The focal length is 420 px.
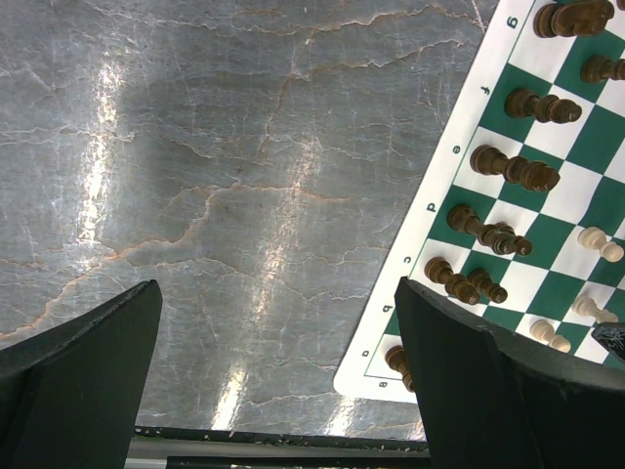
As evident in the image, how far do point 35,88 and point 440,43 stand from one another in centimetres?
20.6

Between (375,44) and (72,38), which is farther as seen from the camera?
(375,44)

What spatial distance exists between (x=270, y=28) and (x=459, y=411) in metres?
0.18

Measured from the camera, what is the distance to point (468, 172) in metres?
0.27

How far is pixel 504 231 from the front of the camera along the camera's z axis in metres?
0.29

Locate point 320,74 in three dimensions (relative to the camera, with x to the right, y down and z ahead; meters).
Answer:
(0.004, -0.083, 0.221)

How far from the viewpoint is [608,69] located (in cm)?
25.0

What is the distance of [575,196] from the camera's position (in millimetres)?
299

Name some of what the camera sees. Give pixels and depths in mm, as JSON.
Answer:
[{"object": "board", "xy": [448, 194], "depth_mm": 270}]

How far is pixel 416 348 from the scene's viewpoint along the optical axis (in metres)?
0.13

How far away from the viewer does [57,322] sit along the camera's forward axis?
0.755 ft

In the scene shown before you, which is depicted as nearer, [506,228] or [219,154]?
[219,154]

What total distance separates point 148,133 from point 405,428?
296 millimetres

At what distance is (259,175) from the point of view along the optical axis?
0.760 ft

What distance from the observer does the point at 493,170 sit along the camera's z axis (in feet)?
0.83

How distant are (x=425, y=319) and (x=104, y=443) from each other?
0.09 m

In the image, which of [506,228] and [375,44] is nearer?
[375,44]

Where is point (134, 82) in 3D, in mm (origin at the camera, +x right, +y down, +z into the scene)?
(-86, -73, 197)
